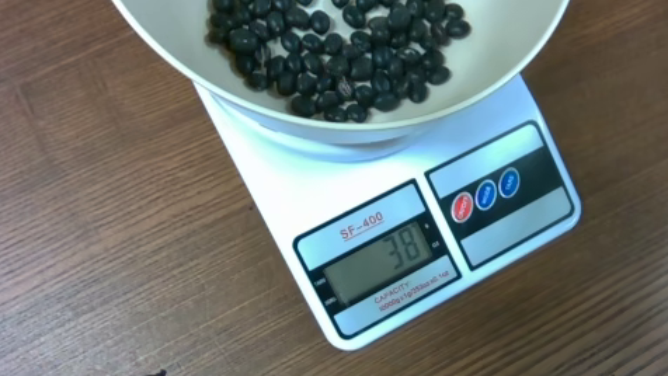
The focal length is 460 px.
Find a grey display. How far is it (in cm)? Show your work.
Pixel: (397, 253)
Endpoints: (333, 288), (424, 238)
Apparent span = sqrt((424 - 333)^2 + (288 - 238)^2) = 104 px
Real span: about 5.1 cm
Distance from the camera = focal length * real span / apparent span = 460 * 5.1 / 104 = 22.6 cm
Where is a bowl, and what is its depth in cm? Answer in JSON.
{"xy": [512, 16], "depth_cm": 18.5}
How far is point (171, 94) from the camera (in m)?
0.234
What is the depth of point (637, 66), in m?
0.278
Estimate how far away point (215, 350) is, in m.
0.227
